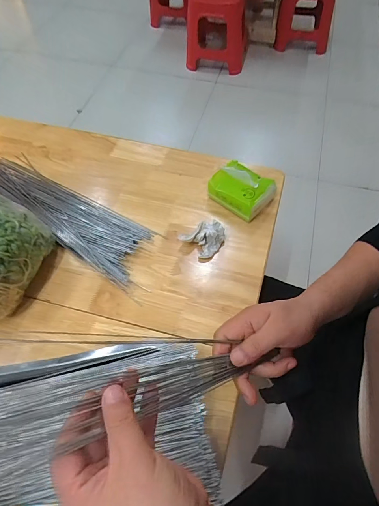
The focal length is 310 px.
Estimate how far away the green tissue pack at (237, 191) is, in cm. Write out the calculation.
Edges: (215, 172), (267, 205)
Physical size ~ 11.3 cm
Size in the image = sqrt((267 - 215)**2 + (205 - 172)**2) = 62 px
Distance from the camera = focal length * physical size / size in the image = 310 * 11.3 / 62 = 56.5 cm
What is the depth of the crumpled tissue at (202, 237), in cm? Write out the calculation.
Edges: (224, 229), (198, 256)
Physical size ~ 6.7 cm
Size in the image = sqrt((224 - 198)**2 + (256 - 229)**2) = 37 px
Distance from the camera = focal length * physical size / size in the image = 310 * 6.7 / 37 = 56.1 cm
